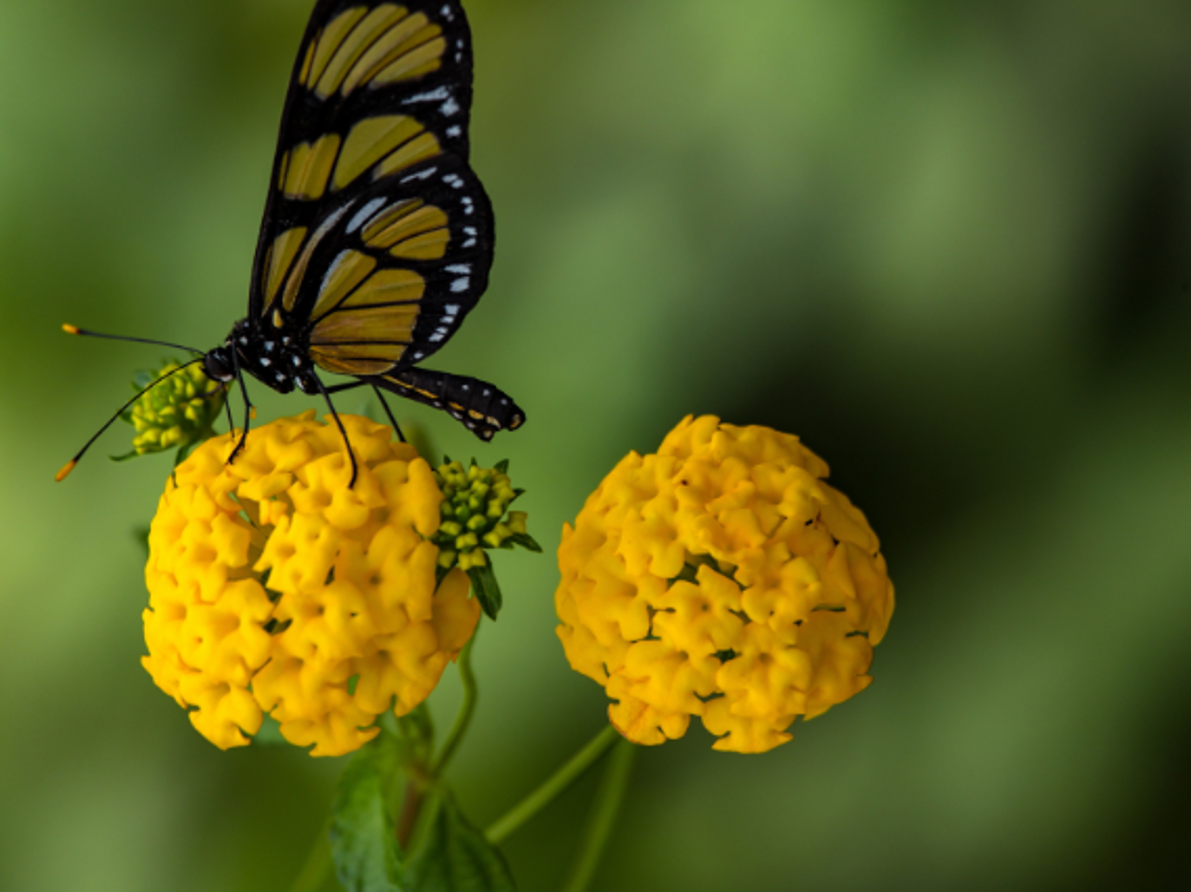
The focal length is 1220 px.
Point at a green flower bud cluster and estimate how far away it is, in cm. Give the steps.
Pixel: (478, 524)
Edge pixels: (474, 461), (488, 616)
Apparent span = √((488 - 474)² + (616 - 461)²) = 156 px
Actual span ≈ 1.3 cm
Depth = focal length × actual span / apparent span = 1220 × 1.3 / 156 = 10.2 cm
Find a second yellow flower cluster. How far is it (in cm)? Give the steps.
Pixel: (723, 589)
Edge pixels: (564, 576), (890, 601)
Apparent span = √((890 - 564)² + (601 - 576)²) = 327 px
Actual span ≈ 2.7 cm
Depth = focal length × actual span / apparent span = 1220 × 2.7 / 327 = 10.1 cm
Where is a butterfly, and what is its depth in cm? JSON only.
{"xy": [371, 204], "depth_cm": 12.2}
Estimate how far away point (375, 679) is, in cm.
9.8
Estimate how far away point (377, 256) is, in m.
0.126
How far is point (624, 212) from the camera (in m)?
0.165
